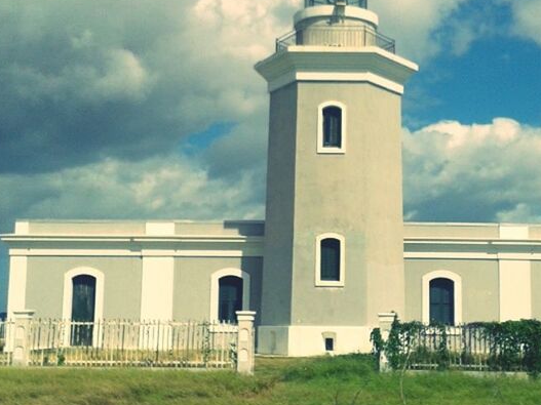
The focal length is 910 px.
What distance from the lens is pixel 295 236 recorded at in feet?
76.4

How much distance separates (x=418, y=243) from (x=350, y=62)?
5.99 meters

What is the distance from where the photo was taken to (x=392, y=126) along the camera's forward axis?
79.7 feet

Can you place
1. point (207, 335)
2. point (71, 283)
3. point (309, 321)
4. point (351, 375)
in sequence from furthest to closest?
point (71, 283) > point (309, 321) > point (207, 335) > point (351, 375)

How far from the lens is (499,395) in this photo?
13.2 m

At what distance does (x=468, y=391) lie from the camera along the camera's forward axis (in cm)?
1392

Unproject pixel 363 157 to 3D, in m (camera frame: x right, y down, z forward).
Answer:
(2.42, -1.17, 23.40)

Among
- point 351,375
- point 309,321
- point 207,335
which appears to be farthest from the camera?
point 309,321

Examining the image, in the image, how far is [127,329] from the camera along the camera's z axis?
65.5 ft

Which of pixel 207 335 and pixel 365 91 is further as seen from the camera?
pixel 365 91

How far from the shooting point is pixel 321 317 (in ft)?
74.8

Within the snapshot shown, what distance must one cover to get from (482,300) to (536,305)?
62.5 inches

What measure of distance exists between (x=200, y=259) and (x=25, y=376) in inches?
438

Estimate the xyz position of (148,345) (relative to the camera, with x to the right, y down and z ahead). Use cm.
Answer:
(-271, 320, 2085)

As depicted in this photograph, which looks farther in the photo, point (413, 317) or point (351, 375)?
point (413, 317)

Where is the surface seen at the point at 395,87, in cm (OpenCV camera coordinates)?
(339, -312, 2445)

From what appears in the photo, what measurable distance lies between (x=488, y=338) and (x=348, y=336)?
21.4ft

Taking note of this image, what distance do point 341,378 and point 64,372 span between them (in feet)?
16.2

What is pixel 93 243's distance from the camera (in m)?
27.0

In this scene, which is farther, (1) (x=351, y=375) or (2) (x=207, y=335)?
(2) (x=207, y=335)

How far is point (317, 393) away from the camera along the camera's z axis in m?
13.7

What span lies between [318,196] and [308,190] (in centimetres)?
32

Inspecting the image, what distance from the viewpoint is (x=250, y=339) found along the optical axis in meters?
17.4
